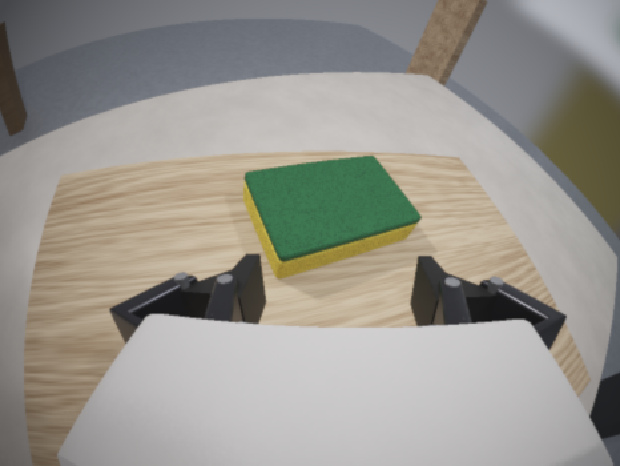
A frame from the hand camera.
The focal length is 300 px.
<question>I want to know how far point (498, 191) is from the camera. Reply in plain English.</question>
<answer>Judging by eye, point (498, 191) is 31.7 cm from the camera.</answer>
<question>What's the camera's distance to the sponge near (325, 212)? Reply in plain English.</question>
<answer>Seen from the camera, the sponge near (325, 212) lies at a depth of 18.9 cm.</answer>
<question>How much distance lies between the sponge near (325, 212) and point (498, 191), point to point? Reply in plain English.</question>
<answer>A string stretched from the sponge near (325, 212) to point (498, 191) would measure 26.3 cm.</answer>
